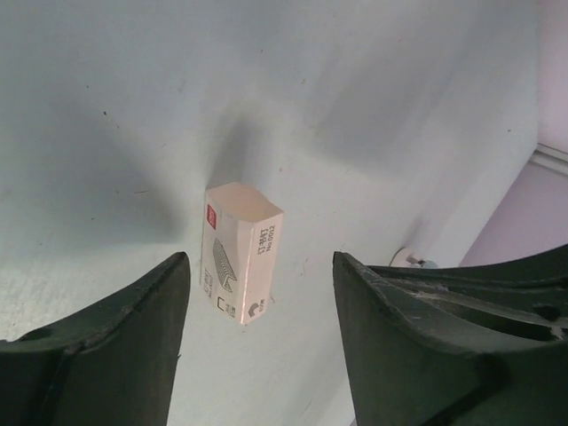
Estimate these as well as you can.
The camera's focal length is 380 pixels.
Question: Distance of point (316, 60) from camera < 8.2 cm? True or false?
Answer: False

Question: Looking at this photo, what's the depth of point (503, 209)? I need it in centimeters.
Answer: 67.4 cm

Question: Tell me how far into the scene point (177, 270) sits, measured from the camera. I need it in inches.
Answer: 5.0 in

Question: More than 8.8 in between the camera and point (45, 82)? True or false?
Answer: False

